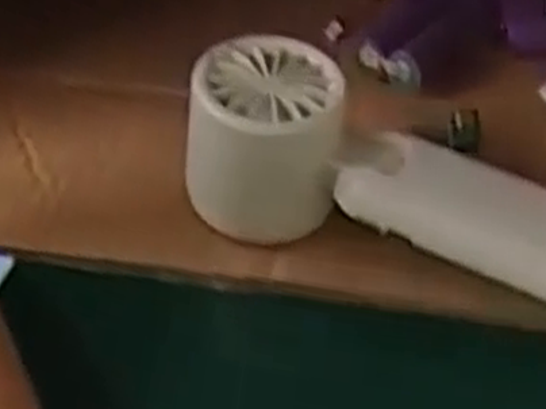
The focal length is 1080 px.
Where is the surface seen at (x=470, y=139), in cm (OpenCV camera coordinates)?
(7.2, -2.4, 39.6)

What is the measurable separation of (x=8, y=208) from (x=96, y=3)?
0.526 ft

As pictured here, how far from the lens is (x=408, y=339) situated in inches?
14.87

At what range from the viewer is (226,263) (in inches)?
15.30

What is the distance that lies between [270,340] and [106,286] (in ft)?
0.203

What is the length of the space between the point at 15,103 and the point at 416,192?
0.652 feet

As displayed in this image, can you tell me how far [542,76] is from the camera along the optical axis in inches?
18.44

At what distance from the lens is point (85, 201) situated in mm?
408

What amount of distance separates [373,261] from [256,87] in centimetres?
7.2

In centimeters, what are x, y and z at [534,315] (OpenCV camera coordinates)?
(8.7, 3.7, 36.4)

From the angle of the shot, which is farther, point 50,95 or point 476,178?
point 50,95

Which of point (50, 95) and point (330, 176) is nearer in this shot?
point (330, 176)

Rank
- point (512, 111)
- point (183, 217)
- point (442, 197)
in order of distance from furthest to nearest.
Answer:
1. point (512, 111)
2. point (183, 217)
3. point (442, 197)

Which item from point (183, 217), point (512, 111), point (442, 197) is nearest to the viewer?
point (442, 197)

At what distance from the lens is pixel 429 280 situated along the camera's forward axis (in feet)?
1.212

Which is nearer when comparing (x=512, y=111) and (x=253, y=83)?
(x=253, y=83)

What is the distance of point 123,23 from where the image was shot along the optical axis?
1.760 ft

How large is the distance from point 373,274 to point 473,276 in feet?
0.113

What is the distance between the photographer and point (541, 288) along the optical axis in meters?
0.353

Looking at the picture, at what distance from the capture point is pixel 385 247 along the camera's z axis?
36.9 centimetres

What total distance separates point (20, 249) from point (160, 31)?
0.167 m

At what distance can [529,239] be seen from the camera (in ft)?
1.137

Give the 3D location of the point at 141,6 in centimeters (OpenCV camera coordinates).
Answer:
(-6.4, -9.7, 52.5)
